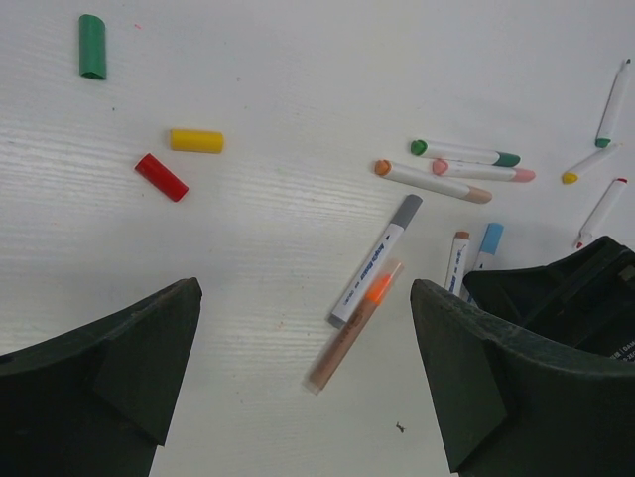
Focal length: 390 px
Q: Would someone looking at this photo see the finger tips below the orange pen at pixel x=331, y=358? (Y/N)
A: N
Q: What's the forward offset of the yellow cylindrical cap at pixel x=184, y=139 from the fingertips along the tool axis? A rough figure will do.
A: 110 millimetres
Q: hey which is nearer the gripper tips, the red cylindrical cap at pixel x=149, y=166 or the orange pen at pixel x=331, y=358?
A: the red cylindrical cap
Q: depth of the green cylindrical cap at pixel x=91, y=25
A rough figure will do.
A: 204 millimetres
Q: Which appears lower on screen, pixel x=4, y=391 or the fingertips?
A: pixel x=4, y=391
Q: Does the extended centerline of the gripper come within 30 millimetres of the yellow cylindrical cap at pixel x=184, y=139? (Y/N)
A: N
